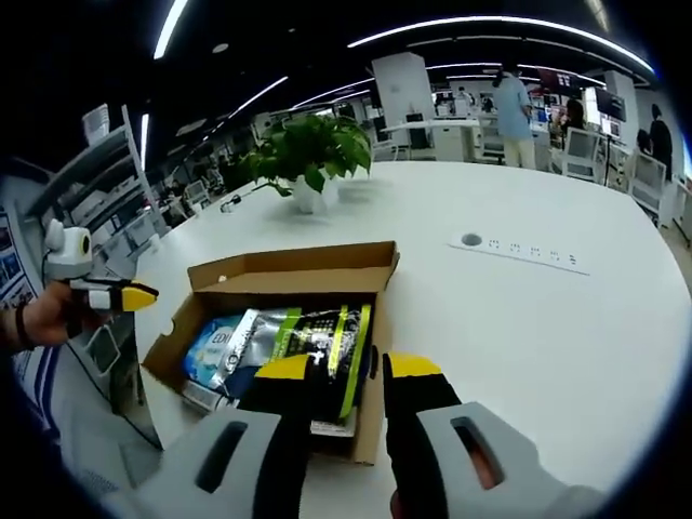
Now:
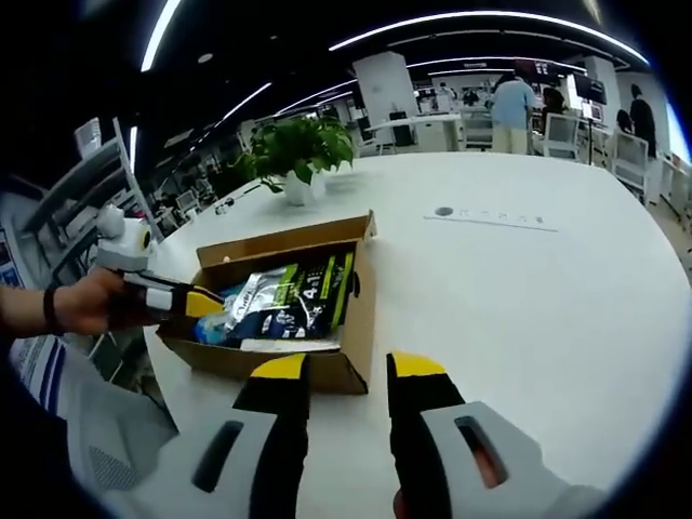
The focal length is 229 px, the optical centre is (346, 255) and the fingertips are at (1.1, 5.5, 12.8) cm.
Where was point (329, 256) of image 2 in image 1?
[340, 305]
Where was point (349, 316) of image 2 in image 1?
[365, 401]
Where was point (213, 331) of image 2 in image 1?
[204, 368]
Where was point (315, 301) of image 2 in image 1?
[322, 369]
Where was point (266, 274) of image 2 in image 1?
[265, 314]
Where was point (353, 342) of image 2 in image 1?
[366, 432]
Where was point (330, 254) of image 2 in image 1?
[342, 302]
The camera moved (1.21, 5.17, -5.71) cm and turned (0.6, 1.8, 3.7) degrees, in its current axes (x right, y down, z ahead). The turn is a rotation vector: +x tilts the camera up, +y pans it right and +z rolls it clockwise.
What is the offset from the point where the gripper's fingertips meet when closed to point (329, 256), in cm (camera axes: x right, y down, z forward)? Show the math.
Same point in image 1: (340, 305)
Lens distortion: small
Without the rotation = (340, 305) rotated by (-0.6, -1.8, -3.7) degrees = (336, 308)
Shift in y = 308 − 256 = 52 px
Pixels from centre = 308 − 255 = 53 px
Depth = (focal length × move down − pixels from centre × move ahead) / shift = (229 × 5.17 − 53 × (-5.71)) / 52 = (1183.93 − (-302.63)) / 52 = 1486.56 / 52 = 28.6 cm
Right of the camera = (x − centre x) × depth / focal length = (329 − 346) × 28.6 / 229 = -2.1 cm
Down from the camera = (y − centre y) × depth / focal length = (256 − 255) × 28.6 / 229 = 0.1 cm
From the fingertips = (right, down, depth) − fingertips = (-2.1, 0.1, 28.6) − (1.1, 5.5, 12.8) = (-3.2, -5.4, 15.8) cm
Between the fingers? no
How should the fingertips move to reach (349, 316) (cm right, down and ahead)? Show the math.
Same point in image 1: (365, 401)
Lens distortion: too large to triangulate
Depth ≈ 18.3 cm
Right of the camera = (x − centre x) × depth / focal length = (349 − 346) × 18.3 / 229 = 0.2 cm
Down from the camera = (y − centre y) × depth / focal length = (316 − 255) × 18.3 / 229 = 4.9 cm
From the fingertips = (right, down, depth) − fingertips = (0.2, 4.9, 18.3) − (1.1, 5.5, 12.8) = (-0.9, -0.6, 5.5) cm
Between the fingers? no
